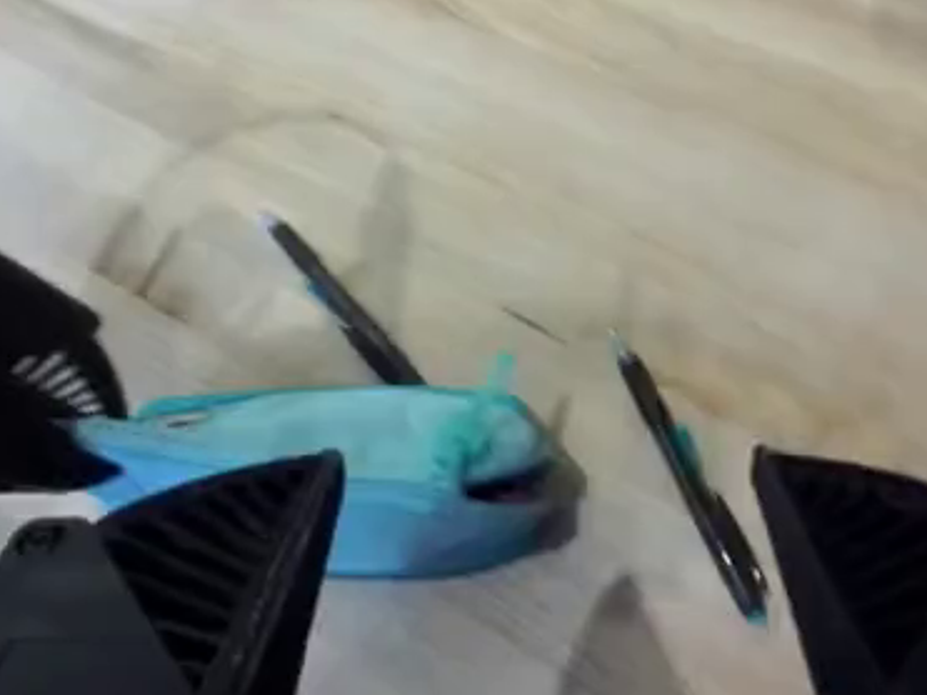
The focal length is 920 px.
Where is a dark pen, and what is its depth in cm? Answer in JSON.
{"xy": [730, 551], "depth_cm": 39.7}
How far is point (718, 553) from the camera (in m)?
0.399
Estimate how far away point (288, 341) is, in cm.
48.6
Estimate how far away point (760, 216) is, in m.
0.444
